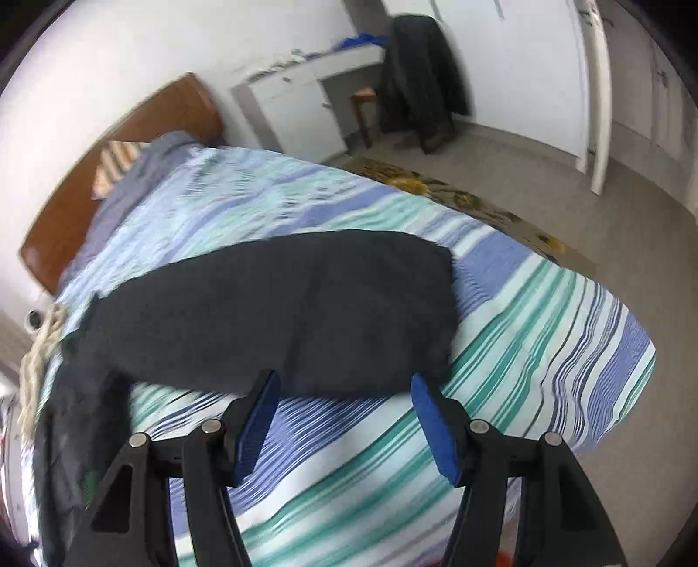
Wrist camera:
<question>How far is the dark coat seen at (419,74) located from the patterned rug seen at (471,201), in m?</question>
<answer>Approximately 0.792 m.</answer>
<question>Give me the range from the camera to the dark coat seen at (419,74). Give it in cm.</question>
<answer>Estimated at 102.1 cm.</answer>
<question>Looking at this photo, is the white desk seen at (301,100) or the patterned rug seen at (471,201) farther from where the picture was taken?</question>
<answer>It would be the white desk.</answer>
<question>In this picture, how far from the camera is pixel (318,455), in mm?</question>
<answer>141 mm.</answer>
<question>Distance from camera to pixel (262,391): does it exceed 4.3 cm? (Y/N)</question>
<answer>Y</answer>
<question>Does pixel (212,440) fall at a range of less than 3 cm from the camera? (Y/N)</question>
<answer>N</answer>
